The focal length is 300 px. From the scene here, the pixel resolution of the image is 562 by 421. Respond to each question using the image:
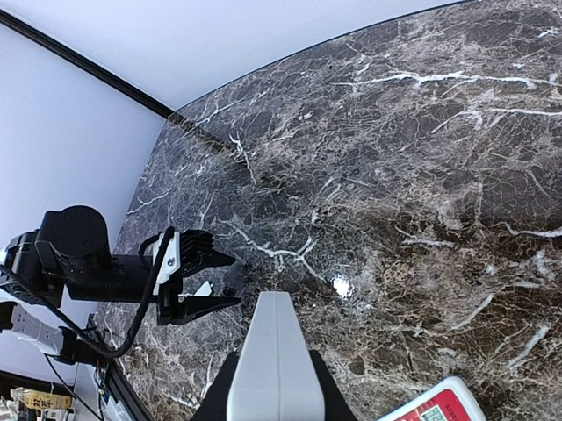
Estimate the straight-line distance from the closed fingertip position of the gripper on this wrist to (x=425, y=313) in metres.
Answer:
0.178

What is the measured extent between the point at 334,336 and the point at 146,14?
0.710 meters

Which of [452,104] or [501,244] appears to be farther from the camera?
[452,104]

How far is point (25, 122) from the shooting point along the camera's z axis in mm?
648

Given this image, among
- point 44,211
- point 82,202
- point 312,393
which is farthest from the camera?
point 82,202

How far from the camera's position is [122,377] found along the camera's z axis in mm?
516

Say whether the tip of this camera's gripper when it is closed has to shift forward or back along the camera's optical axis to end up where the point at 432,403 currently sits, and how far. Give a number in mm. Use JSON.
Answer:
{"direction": "forward", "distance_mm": 73}

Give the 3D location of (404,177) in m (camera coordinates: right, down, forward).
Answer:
(0.130, -0.033, 0.278)

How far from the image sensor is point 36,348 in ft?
2.203

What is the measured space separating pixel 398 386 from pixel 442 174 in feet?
0.630

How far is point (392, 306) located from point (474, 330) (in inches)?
3.01

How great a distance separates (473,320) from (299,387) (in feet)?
0.643

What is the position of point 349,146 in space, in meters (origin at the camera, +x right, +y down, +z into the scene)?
(0.091, -0.077, 0.345)

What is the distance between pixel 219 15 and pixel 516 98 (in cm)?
53.4

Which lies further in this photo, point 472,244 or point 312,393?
point 472,244

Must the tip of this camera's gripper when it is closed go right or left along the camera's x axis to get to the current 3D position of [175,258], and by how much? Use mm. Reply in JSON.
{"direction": "left", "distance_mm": 88}

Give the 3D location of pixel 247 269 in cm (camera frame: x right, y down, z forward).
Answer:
(-3.3, 7.6, 38.4)

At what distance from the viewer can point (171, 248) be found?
0.267 meters

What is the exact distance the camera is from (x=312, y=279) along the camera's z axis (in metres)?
0.309

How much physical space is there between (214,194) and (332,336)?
32.7 cm

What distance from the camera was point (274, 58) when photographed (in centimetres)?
59.2

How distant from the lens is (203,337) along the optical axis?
0.391 m

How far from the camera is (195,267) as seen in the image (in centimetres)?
26.9

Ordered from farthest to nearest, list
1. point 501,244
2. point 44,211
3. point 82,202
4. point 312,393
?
1. point 82,202
2. point 44,211
3. point 501,244
4. point 312,393

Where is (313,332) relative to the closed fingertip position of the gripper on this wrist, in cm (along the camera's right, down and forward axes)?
(4.0, 6.9, 18.7)

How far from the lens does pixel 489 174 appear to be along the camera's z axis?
0.216m

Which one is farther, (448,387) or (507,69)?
(507,69)
